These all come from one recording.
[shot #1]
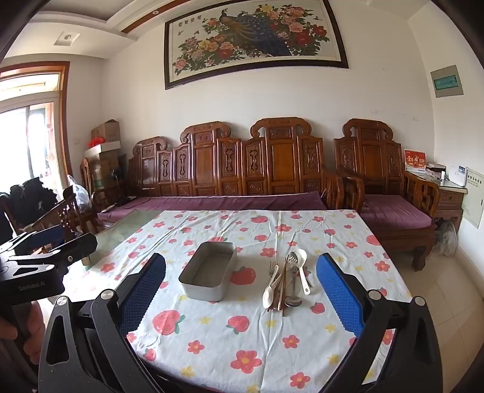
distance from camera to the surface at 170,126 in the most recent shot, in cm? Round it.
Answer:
173 cm.
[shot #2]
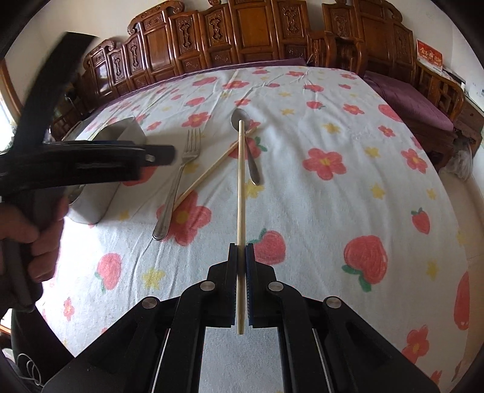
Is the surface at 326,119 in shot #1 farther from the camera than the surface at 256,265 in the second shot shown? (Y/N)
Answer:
Y.
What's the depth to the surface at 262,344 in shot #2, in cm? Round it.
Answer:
12 cm.
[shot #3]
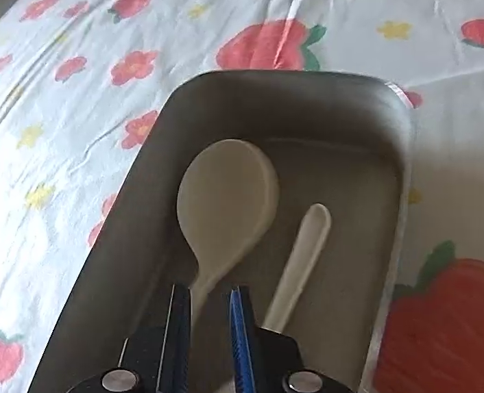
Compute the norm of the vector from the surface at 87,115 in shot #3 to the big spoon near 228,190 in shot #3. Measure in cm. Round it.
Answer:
17 cm.
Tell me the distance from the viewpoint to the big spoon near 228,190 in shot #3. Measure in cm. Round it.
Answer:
21 cm.
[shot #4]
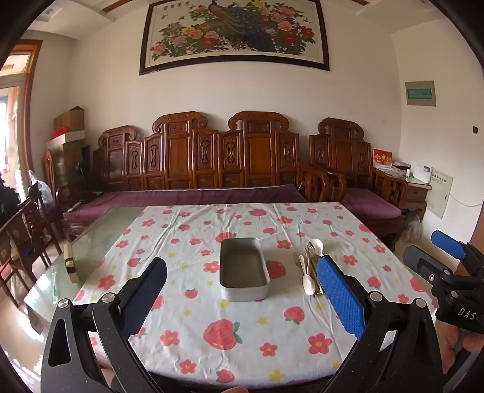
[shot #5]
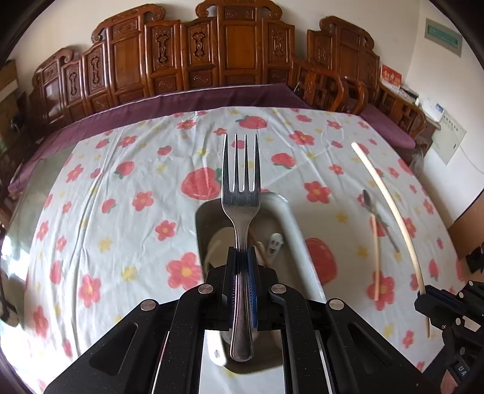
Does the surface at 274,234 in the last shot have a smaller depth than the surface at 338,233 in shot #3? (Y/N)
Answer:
N.
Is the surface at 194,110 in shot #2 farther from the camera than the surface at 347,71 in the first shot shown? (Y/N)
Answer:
N.
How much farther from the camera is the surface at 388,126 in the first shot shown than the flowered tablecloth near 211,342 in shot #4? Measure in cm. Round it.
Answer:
86 cm.
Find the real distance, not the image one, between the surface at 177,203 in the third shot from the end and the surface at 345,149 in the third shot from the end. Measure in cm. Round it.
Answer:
10 cm.
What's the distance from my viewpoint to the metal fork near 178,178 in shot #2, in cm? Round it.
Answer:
24 cm.
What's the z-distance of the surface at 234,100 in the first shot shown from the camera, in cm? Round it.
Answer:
150 cm.
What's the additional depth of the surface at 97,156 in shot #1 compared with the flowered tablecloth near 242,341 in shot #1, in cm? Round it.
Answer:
129 cm.
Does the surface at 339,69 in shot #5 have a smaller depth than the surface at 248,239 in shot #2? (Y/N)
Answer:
N.
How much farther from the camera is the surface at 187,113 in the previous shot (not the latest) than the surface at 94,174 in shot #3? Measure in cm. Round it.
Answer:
116 cm.
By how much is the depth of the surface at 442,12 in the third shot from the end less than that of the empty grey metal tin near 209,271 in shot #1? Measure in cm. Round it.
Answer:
26 cm.
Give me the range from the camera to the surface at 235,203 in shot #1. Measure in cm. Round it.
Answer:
140 cm.
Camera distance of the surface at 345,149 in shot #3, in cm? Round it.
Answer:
23 cm.
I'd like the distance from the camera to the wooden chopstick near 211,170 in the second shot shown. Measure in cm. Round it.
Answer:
23 cm.
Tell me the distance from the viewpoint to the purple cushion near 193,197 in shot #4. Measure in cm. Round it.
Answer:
136 cm.
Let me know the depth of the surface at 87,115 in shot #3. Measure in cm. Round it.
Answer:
32 cm.
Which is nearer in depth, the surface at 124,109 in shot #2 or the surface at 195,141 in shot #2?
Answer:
The surface at 195,141 in shot #2.
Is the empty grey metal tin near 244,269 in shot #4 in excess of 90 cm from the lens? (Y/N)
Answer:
N.
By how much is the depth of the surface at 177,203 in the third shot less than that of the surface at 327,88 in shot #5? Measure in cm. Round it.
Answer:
49 cm.
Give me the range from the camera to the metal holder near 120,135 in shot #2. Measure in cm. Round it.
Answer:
25 cm.
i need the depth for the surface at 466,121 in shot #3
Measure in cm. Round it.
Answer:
22 cm.
